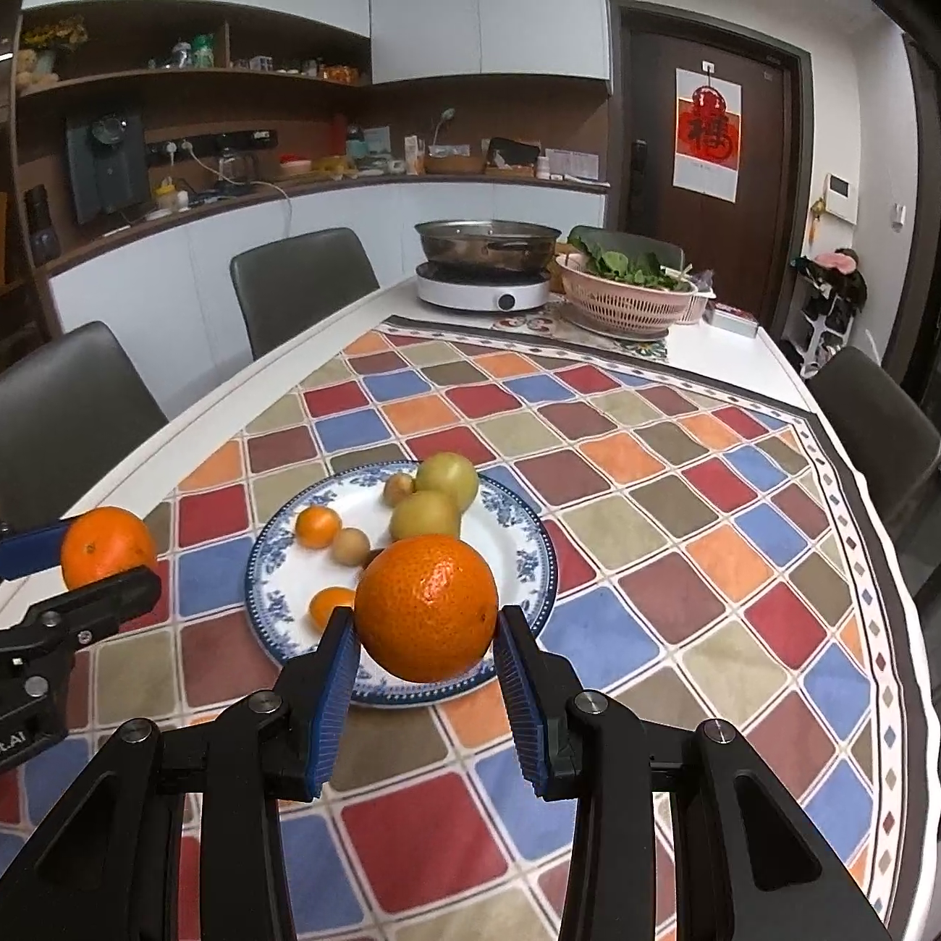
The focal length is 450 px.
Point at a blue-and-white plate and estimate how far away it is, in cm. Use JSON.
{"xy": [284, 573], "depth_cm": 30.3}
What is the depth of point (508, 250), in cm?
61.3
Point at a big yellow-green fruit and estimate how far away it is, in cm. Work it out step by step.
Location: (446, 472)
Endpoints: (420, 464), (477, 491)
Size in the image = √((477 − 420)² + (491 − 464)²) = 63 px
Actual size ≈ 4.7 cm
Depth = focal length × actual size / size in the image = 450 × 4.7 / 63 = 33.6 cm
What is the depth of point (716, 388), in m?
0.53
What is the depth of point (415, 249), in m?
1.78
